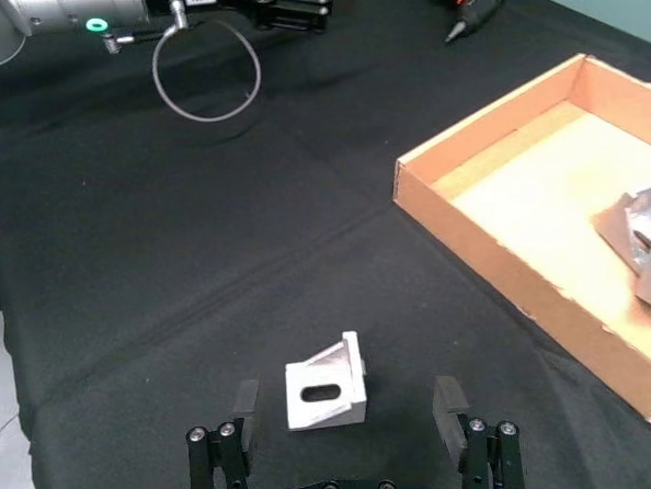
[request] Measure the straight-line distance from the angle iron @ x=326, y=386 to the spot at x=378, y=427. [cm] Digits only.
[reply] 3.5
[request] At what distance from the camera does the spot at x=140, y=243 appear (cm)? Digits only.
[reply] 30.5
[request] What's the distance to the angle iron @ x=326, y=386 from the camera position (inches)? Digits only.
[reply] 9.3
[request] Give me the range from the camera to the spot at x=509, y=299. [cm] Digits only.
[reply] 26.7
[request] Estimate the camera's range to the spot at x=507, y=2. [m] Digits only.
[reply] 0.488
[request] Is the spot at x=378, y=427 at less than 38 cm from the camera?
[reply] Yes
